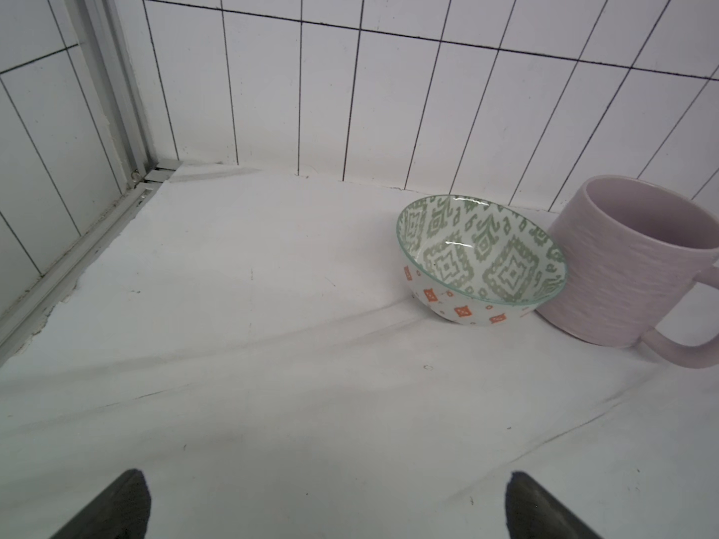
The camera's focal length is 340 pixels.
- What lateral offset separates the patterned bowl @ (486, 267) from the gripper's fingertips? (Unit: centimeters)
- Probably 12.2 cm to the right.
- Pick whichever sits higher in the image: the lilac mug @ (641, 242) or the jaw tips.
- In the image, the lilac mug @ (641, 242) appears higher than the jaw tips.
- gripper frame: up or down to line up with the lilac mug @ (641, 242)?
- You'd move up.
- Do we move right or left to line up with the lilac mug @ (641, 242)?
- Right!
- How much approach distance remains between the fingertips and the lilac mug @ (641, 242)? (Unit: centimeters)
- That'd be 12.8 cm.
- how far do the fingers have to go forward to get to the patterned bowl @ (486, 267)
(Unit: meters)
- I'd say 0.181 m.
